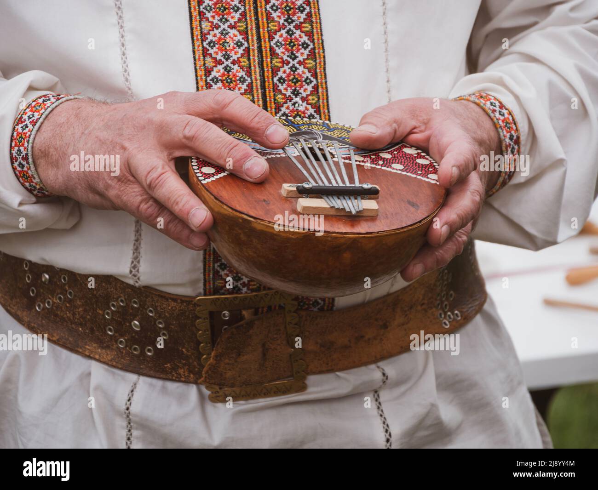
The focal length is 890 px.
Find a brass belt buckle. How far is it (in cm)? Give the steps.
Location: (290, 339)
Edges: (222, 296), (284, 394)
Size in the image = sqrt((284 - 222)**2 + (394 - 296)**2) = 116 px
Physical size ~ 9.1 cm
Depth = focal length * physical size / size in the image = 890 * 9.1 / 116 = 69.8 cm
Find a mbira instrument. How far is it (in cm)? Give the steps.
Location: (322, 210)
Edges: (214, 217), (442, 203)
Size in the image = sqrt((442 - 214)**2 + (217 - 203)**2) = 228 px
Physical size ~ 15.0 cm
Depth = focal length * physical size / size in the image = 890 * 15.0 / 228 = 58.6 cm
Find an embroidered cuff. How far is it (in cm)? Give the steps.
Location: (503, 130)
Edges: (487, 93), (510, 179)
Size in the image = sqrt((510 - 487)**2 + (179 - 93)**2) = 89 px
Physical size ~ 7.2 cm
Depth = focal length * physical size / size in the image = 890 * 7.2 / 89 = 72.0 cm
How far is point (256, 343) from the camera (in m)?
0.697
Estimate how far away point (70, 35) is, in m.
0.677
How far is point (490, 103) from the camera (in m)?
0.717
